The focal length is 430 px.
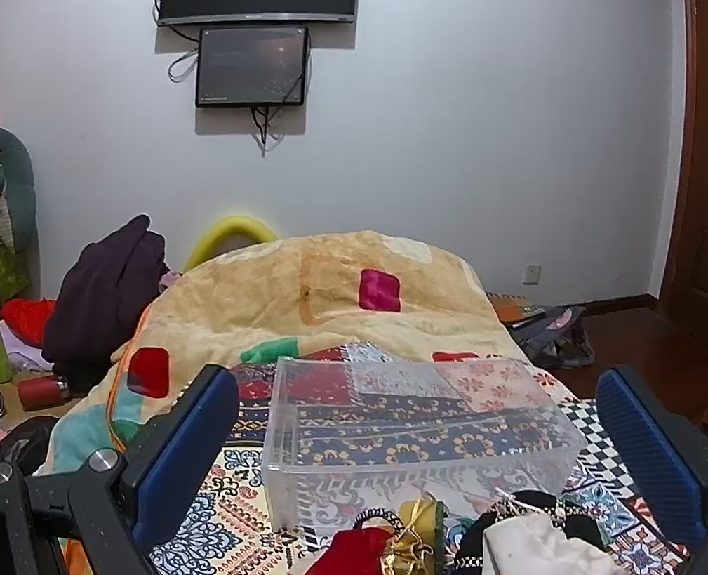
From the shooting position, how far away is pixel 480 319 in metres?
0.87

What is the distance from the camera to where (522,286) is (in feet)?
6.27

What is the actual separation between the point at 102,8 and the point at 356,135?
1178 mm

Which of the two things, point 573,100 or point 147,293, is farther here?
point 573,100

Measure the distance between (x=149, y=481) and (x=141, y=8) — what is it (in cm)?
176.7

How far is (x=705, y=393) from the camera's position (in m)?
1.28

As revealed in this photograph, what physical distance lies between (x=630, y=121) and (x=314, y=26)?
1563mm

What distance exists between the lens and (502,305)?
1619mm

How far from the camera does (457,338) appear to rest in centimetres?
78.8

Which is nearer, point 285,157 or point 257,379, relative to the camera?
point 257,379

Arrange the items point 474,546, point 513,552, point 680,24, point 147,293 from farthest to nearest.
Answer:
point 680,24 → point 147,293 → point 474,546 → point 513,552

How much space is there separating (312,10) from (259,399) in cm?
135.0

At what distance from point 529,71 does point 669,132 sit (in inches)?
38.58

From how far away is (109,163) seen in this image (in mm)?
1436

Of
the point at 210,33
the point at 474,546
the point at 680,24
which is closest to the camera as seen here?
the point at 474,546

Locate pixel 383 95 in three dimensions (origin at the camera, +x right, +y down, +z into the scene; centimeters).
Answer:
(9.7, -72.1, 151.2)

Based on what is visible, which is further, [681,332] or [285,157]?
[681,332]

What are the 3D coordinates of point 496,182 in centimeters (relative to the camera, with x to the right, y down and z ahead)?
(59.4, -44.0, 170.4)

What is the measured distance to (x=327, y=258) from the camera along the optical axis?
0.87 metres

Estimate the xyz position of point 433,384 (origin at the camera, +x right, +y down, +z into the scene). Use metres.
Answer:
(0.083, 0.105, 0.450)

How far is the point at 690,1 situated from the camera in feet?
4.47

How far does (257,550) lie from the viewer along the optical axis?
0.28 metres

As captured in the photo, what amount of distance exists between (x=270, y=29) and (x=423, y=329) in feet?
3.85
